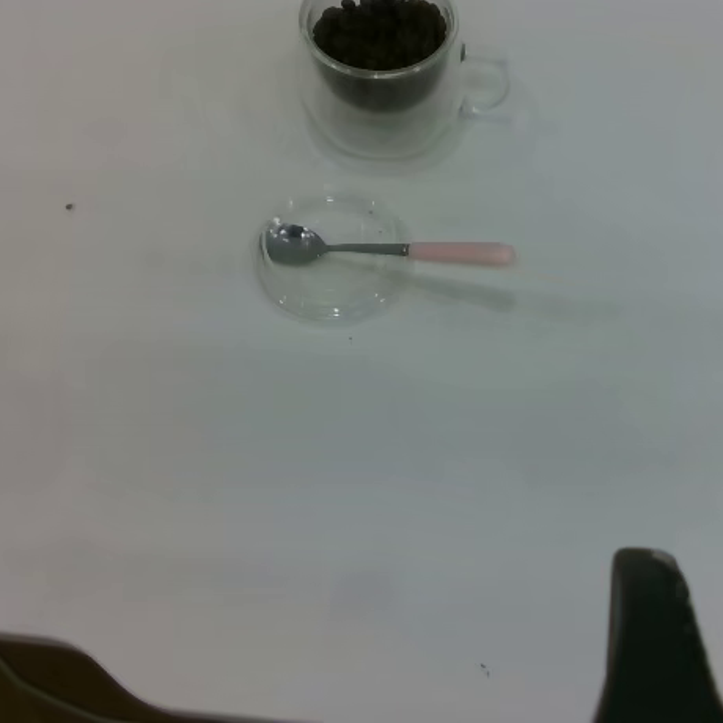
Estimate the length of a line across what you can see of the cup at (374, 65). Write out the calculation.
Actual size ~ 11.1 cm
Edges: (307, 108), (456, 15)
Apparent size = sqrt((456 - 307)**2 + (108 - 15)**2) = 176 px
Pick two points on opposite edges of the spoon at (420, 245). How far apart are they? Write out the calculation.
Actual size ~ 13.8 cm
Edges: (266, 244), (509, 246)
Apparent size = sqrt((509 - 266)**2 + (246 - 244)**2) = 243 px
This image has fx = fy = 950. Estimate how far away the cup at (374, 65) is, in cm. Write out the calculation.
Distance from the camera = focal length * actual size / apparent size = 950 * 11.1 / 176 = 59.9 cm
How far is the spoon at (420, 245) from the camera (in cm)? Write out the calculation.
Distance from the camera = focal length * actual size / apparent size = 950 * 13.8 / 243 = 54.0 cm
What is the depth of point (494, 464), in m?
0.49
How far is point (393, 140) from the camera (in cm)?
58.4
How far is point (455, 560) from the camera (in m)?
0.47
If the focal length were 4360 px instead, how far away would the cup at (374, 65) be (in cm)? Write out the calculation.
Distance from the camera = focal length * actual size / apparent size = 4360 * 11.1 / 176 = 275.0 cm
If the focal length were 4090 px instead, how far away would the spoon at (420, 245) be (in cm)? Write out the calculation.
Distance from the camera = focal length * actual size / apparent size = 4090 * 13.8 / 243 = 232.3 cm
